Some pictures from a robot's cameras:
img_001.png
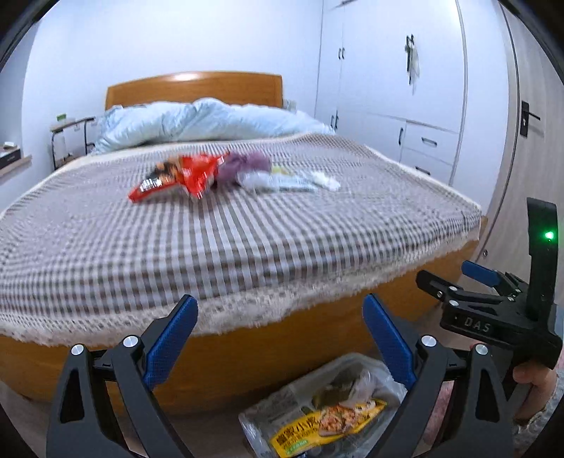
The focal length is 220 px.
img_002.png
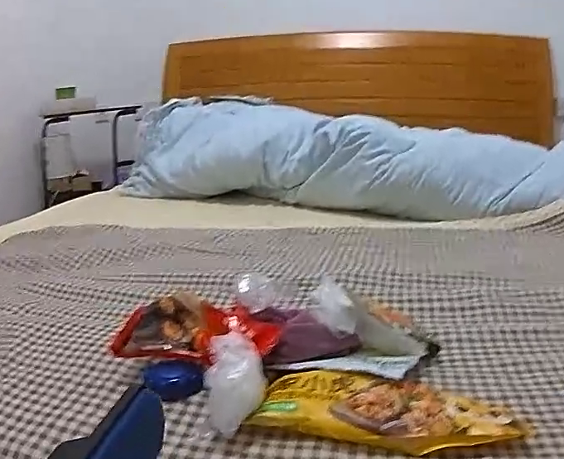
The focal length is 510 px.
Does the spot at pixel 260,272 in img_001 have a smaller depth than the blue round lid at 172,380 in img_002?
yes
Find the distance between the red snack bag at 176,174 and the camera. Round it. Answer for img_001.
27 cm
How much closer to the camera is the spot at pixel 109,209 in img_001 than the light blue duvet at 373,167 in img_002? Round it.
90 cm
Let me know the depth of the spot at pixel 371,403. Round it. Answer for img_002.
37 cm
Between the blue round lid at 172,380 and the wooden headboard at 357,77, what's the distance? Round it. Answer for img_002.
198 cm
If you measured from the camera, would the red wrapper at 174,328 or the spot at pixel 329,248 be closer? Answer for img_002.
the red wrapper at 174,328
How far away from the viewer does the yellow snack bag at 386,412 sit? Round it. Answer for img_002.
35 cm
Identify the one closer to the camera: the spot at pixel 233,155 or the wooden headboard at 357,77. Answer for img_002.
the spot at pixel 233,155
